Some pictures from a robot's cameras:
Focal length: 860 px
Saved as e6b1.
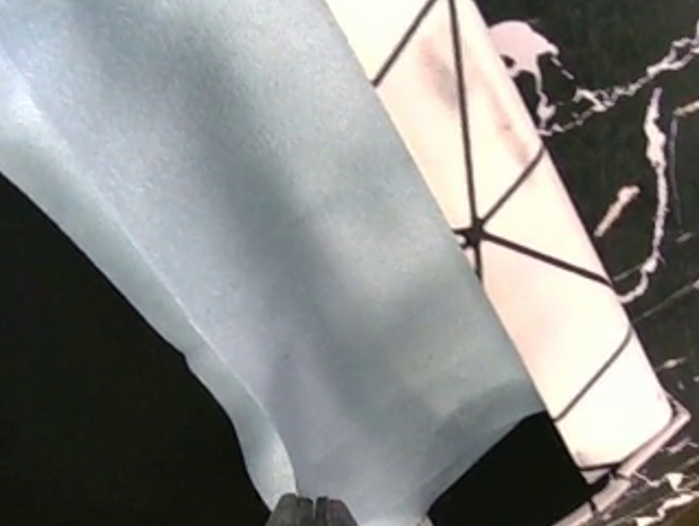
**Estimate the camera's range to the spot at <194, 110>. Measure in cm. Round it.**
14 centimeters

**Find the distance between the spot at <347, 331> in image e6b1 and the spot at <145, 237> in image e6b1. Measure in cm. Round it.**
4 centimeters

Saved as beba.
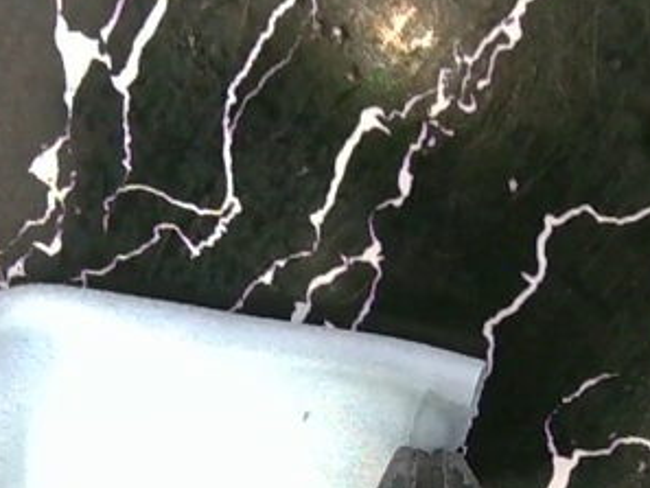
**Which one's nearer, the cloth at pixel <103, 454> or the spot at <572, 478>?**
The spot at <572, 478>

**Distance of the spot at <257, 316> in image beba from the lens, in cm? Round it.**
15 centimeters

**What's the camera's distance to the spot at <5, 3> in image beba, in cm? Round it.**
16 centimeters

